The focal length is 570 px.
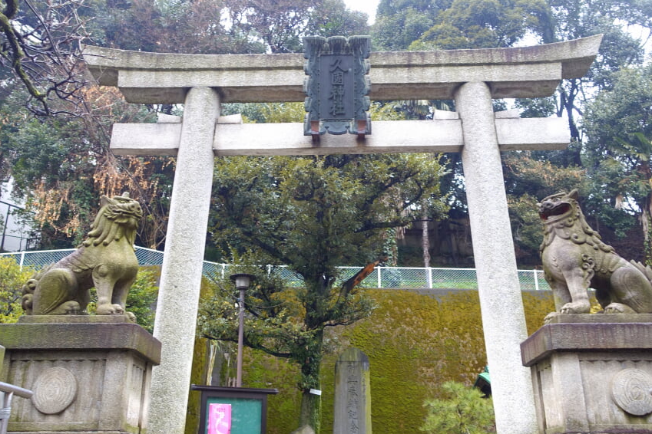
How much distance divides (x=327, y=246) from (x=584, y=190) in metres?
14.0

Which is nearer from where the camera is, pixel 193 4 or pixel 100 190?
pixel 100 190

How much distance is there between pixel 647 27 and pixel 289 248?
83.0 feet

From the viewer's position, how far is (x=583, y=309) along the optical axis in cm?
430

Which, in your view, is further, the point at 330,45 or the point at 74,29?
the point at 330,45

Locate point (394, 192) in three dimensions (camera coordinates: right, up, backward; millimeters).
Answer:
(1632, 575, -13613)

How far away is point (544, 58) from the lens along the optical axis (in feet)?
24.3

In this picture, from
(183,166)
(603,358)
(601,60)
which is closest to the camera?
(603,358)

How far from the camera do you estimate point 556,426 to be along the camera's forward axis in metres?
4.11

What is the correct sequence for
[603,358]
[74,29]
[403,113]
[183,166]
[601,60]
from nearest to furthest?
[603,358]
[74,29]
[183,166]
[403,113]
[601,60]

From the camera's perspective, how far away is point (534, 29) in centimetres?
2743

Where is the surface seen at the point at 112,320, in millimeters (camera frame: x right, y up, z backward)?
(-1626, -787, -4272)

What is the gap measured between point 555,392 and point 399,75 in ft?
15.5

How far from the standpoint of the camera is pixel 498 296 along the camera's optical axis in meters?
6.44

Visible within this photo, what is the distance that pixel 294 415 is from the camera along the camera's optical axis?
1448cm

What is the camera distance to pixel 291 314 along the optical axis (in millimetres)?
13544

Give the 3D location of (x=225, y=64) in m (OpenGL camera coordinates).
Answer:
(-1.35, 2.05, -7.61)

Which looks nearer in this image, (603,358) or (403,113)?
(603,358)

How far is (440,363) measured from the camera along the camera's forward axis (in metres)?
15.7

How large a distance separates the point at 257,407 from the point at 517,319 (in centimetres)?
406

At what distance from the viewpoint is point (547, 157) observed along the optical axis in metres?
24.9

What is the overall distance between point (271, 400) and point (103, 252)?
11.0 meters

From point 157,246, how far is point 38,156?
4677 millimetres
